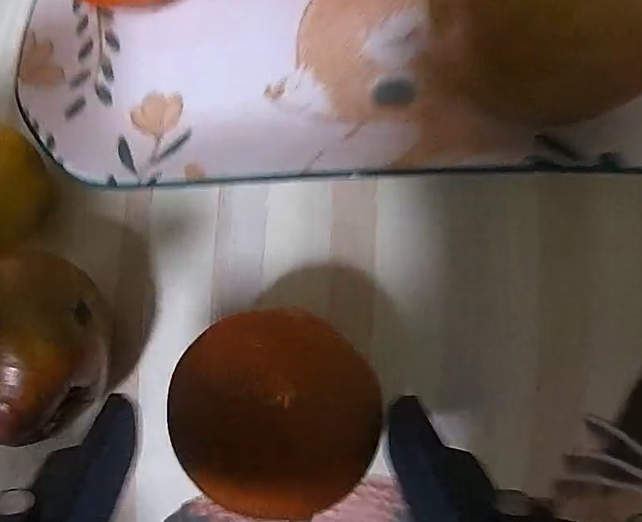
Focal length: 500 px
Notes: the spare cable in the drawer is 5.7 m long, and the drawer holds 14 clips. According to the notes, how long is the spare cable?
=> The notes say the spare cable is 5.7 m long.
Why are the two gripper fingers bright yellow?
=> They aren't yellow; the gripper fingers are dark, close to black.
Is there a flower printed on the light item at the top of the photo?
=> Yes, there is.
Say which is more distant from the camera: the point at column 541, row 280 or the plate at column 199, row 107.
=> The plate at column 199, row 107
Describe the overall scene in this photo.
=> A round orange object, which looks like a fruit, sits on a pale striped surface between two dark gripper fingers. More rounded, fruit-like objects are at the left edge. A light tray-like item with a dark rim and a printed design is at the top.
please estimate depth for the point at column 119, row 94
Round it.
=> 7 inches
